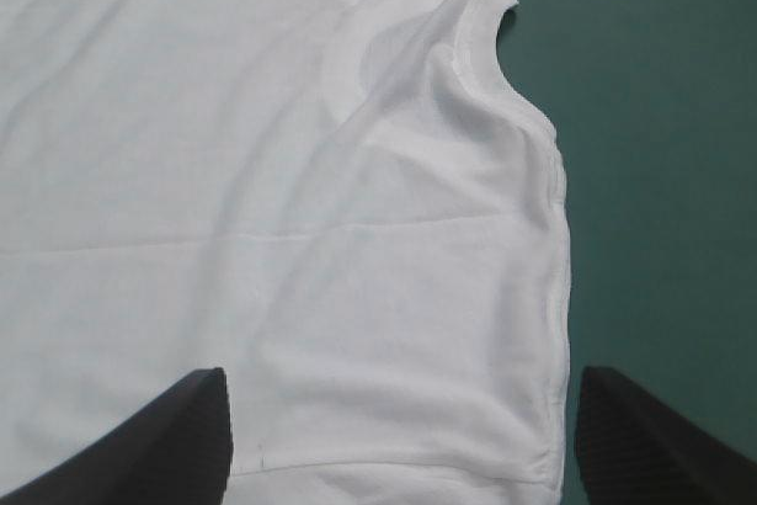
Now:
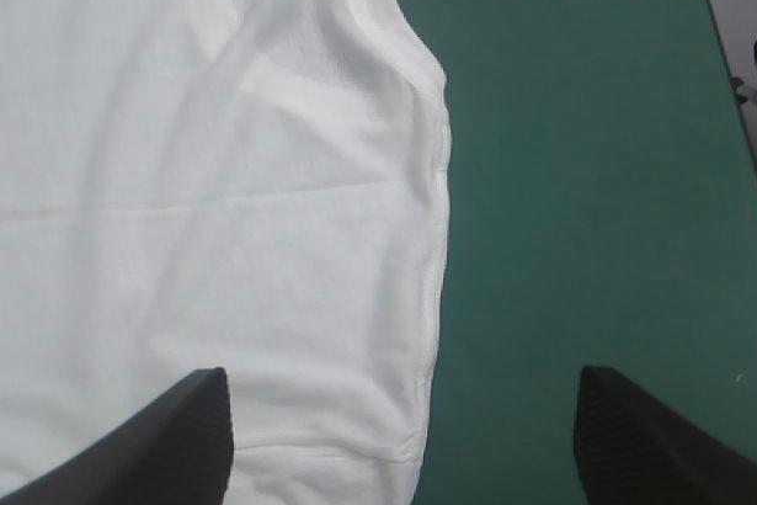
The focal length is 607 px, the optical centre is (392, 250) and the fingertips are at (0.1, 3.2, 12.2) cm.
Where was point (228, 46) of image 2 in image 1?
[354, 114]
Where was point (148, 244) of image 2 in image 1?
[269, 264]
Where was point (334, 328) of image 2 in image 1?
[450, 343]
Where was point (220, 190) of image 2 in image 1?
[340, 220]
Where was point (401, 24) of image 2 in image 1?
[510, 92]
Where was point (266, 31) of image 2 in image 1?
[388, 102]
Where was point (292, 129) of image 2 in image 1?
[409, 172]
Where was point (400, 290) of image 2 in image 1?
[521, 304]
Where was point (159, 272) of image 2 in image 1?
[276, 288]
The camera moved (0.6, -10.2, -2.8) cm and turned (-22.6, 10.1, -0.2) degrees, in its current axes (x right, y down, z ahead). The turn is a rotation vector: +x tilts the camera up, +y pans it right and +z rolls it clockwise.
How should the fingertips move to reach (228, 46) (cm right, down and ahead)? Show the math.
In image 1: (354, 114)
Lens distortion: small
With the camera's turn undone = (354, 114) rotated by (22.6, -10.1, 0.2) degrees = (225, -189)
Shift in y = -189 - 46 = -235 px
Pixels from centre = -189 - 250 = -439 px
Depth = (focal length · move down - pixels from centre · move ahead) / shift = (607 · (-10.2) - (-439) · (-2.8)) / (-235) = (-6191.4 - 1229.2) / (-235) = -7420.6 / (-235) = 31.6 cm
Right of the camera = (x - centre x) · depth / focal length = (228 - 392) · 31.6 / 607 = -8.5 cm
Down from the camera = (y - centre y) · depth / focal length = (46 - 250) · 31.6 / 607 = -10.6 cm
From the fingertips = (right, down, depth) - fingertips = (-8.5, -10.6, 31.6) - (0.1, 3.2, 12.2) = (-8.6, -13.8, 19.4) cm
Between the fingers? no
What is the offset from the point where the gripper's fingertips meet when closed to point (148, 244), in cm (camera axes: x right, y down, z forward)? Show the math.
In image 1: (269, 264)
Lens distortion: small
With the camera's turn undone = (269, 264) rotated by (22.6, -10.1, 0.2) degrees = (137, 6)
Shift in y = 6 - 244 = -238 px
Pixels from centre = 6 - 250 = -244 px
Depth = (focal length · move down - pixels from centre · move ahead) / shift = (607 · (-10.2) - (-244) · (-2.8)) / (-238) = (-6191.4 - 683.2) / (-238) = -6874.6 / (-238) = 28.9 cm
Right of the camera = (x - centre x) · depth / focal length = (148 - 392) · 28.9 / 607 = -11.6 cm
Down from the camera = (y - centre y) · depth / focal length = (244 - 250) · 28.9 / 607 = -0.3 cm
From the fingertips = (right, down, depth) - fingertips = (-11.6, -0.3, 28.9) - (0.1, 3.2, 12.2) = (-11.7, -3.5, 16.7) cm
Between the fingers? no
